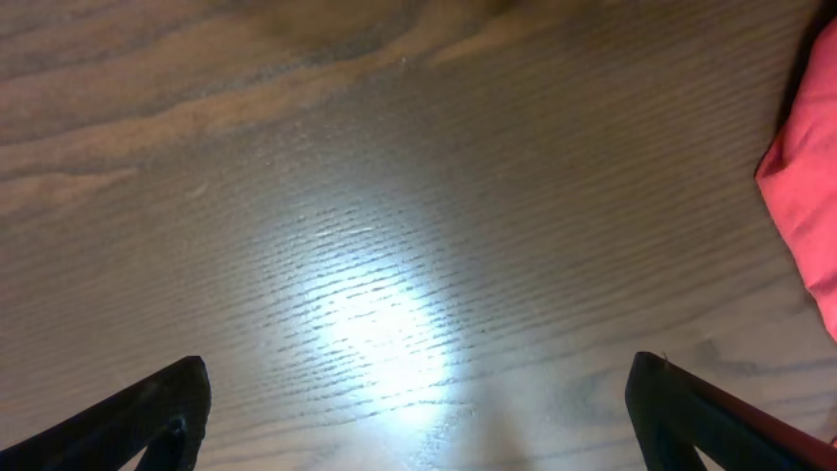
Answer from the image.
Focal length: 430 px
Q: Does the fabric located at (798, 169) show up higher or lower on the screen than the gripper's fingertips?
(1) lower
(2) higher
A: (2)
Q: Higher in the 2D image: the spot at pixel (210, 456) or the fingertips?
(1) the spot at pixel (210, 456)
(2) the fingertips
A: (2)
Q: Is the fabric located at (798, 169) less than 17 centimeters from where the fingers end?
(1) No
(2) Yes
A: (1)
